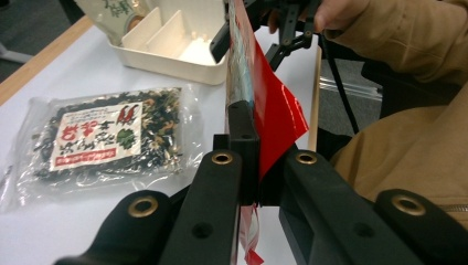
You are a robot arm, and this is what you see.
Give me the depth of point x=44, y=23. Approx. 1737 mm
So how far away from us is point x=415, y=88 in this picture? Approx. 410 mm
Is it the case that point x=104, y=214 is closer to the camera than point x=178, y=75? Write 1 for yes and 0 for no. 1
